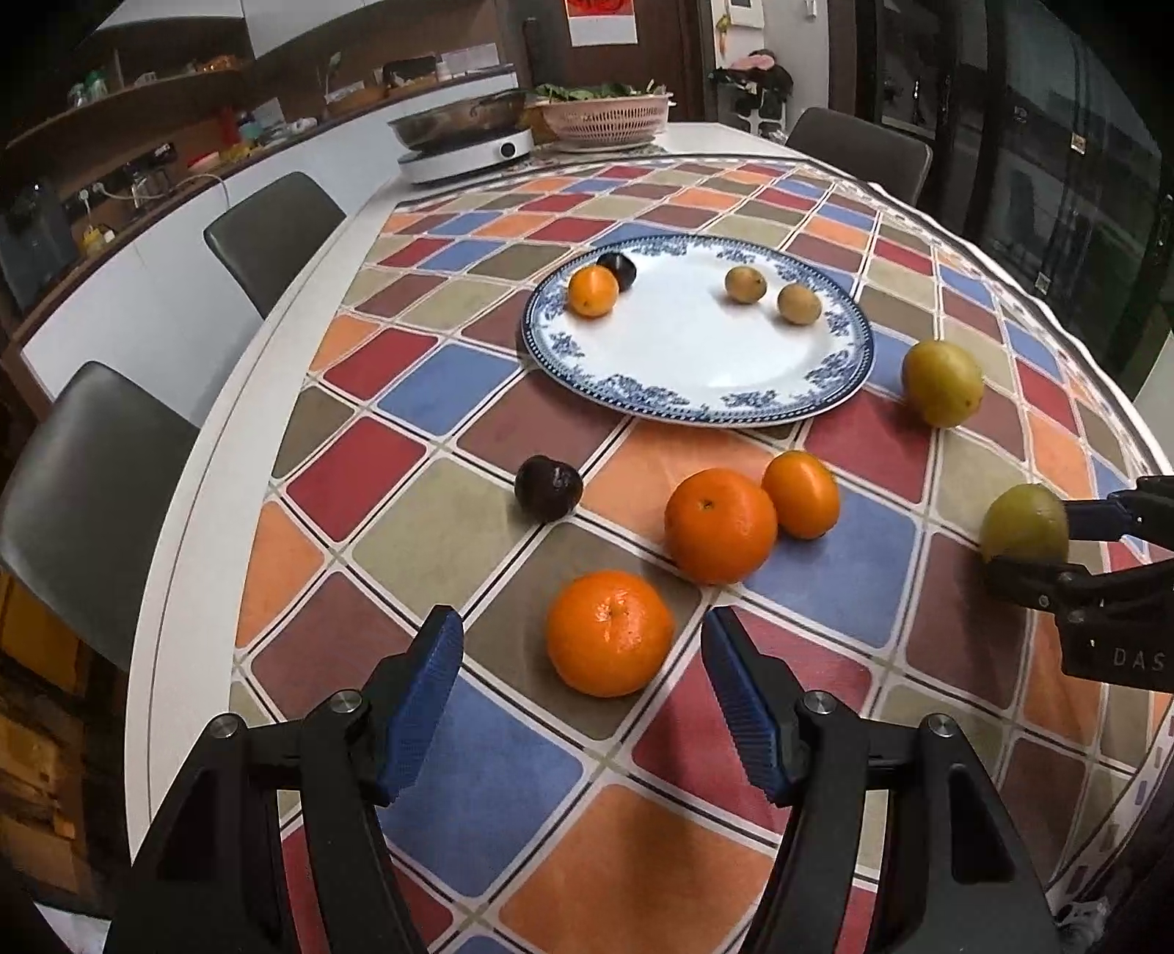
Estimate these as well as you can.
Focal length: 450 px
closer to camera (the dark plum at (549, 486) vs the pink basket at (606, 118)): dark plum
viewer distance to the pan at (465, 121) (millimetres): 520
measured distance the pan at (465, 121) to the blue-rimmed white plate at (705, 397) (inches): 27.1
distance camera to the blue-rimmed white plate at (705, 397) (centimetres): 20.7
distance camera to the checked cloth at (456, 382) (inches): 9.9
